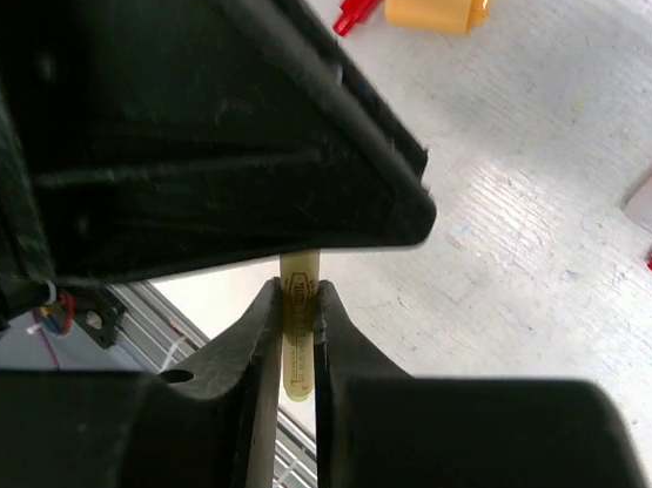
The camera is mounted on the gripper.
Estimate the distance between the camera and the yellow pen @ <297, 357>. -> Approx. 5.8 inches
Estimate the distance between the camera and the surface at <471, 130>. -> Approx. 9.0 inches
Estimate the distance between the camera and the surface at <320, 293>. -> Approx. 5.2 inches
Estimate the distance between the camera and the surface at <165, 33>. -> Approx. 2.7 inches
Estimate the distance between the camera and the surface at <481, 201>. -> Approx. 9.4 inches
